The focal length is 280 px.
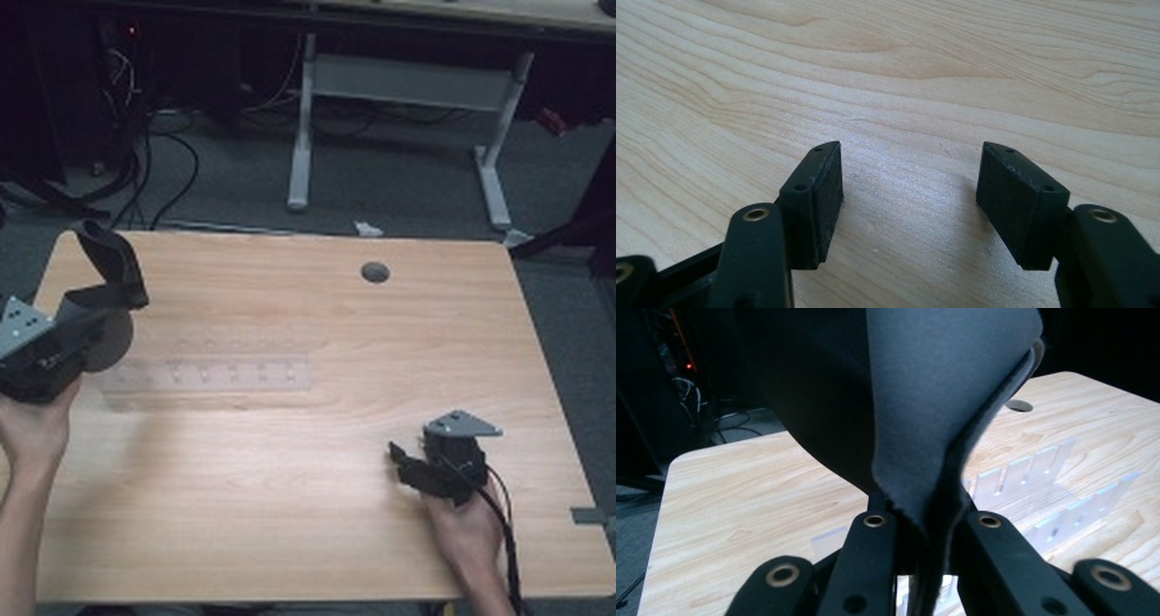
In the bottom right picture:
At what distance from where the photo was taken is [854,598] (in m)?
0.050
